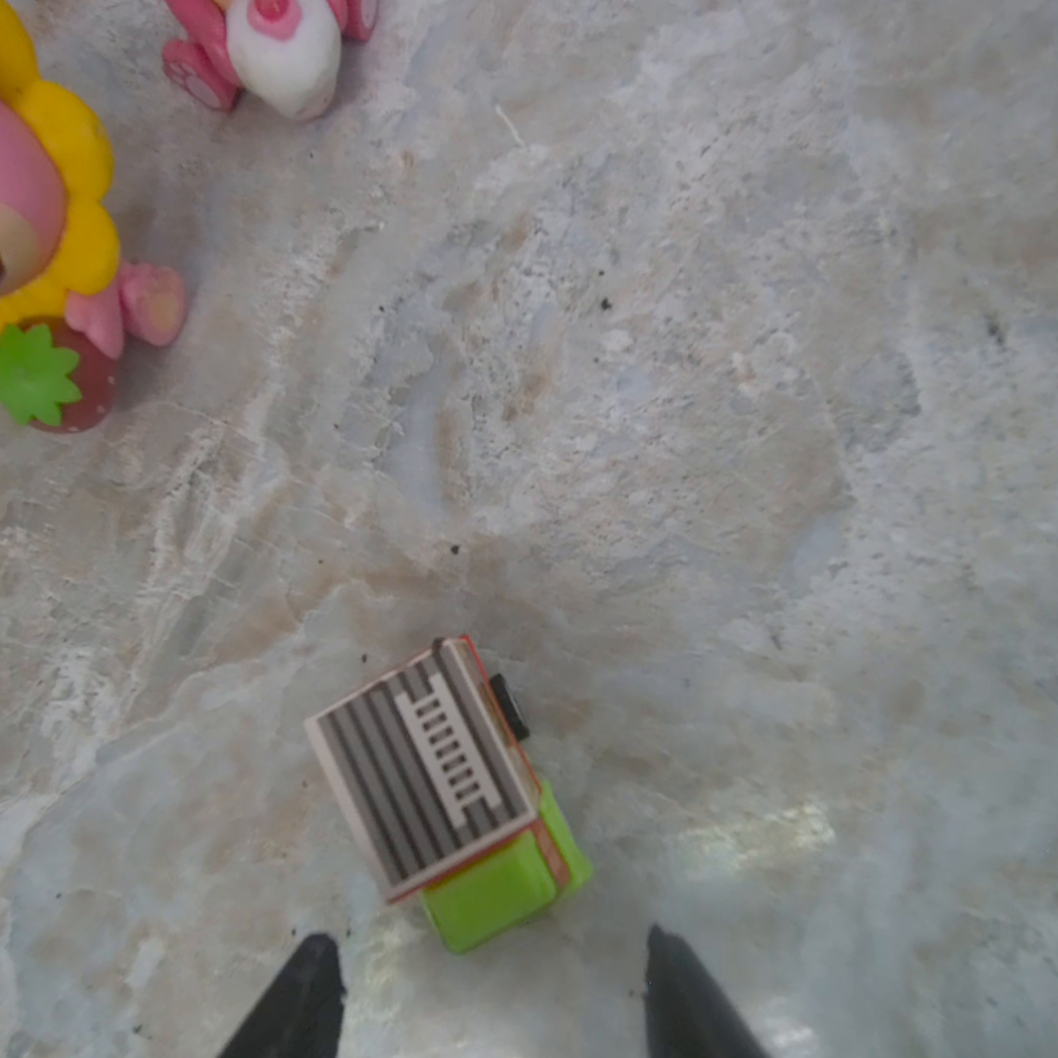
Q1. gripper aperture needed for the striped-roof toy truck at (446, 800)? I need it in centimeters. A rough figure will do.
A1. approximately 3 cm

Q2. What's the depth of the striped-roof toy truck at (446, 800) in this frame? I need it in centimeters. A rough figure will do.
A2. approximately 10 cm

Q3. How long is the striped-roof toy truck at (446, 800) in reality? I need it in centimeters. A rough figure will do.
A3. approximately 4 cm

